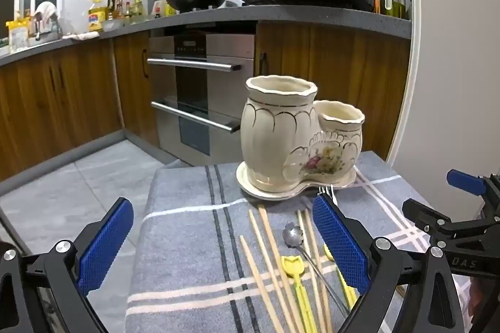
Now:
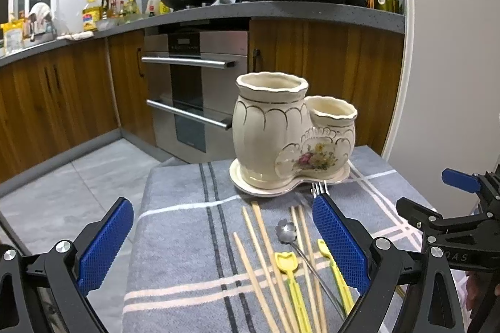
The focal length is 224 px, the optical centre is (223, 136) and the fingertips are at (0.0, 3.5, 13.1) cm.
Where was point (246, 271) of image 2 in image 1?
[252, 275]
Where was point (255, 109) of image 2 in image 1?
[265, 112]
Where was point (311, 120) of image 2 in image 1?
[319, 124]
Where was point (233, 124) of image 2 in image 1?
[241, 126]
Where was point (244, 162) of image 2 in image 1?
[251, 165]
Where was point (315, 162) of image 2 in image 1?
[322, 166]
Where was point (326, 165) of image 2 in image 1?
[333, 169]
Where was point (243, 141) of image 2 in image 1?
[251, 143]
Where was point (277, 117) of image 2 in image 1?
[287, 120]
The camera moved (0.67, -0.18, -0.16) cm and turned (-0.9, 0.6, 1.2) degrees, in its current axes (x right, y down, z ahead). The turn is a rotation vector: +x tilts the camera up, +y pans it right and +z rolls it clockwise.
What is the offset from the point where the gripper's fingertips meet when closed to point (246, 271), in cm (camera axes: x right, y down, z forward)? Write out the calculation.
In image 1: (252, 275)
Lens distortion: too large to triangulate
Estimated depth ~ 19.6 cm
Right of the camera ~ 2.3 cm
Down from the camera ~ 13.8 cm
Offset = (right, down, depth) - fingertips = (2.3, 13.8, 19.6) - (0.0, 3.5, 13.1) = (2.3, 10.3, 6.5) cm
Between the fingers? no
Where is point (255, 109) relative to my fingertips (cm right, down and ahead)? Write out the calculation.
In image 1: (265, 112)
Lens distortion: small
With the camera's turn undone = (265, 112) rotated by (0.9, -0.6, -1.2) degrees = (262, 108)
Shift in x = 262 - 255 = 7 px, too small to triangulate
Estimated depth ~ 23.7 cm
Right of the camera = (x - centre x) * depth / focal length = (255 - 223) * 23.7 / 224 = 3.4 cm
Down from the camera = (y - centre y) * depth / focal length = (109 - 136) * 23.7 / 224 = -2.9 cm
Offset = (right, down, depth) - fingertips = (3.4, -2.9, 23.7) - (0.0, 3.5, 13.1) = (3.4, -6.4, 10.6) cm
Between the fingers? no
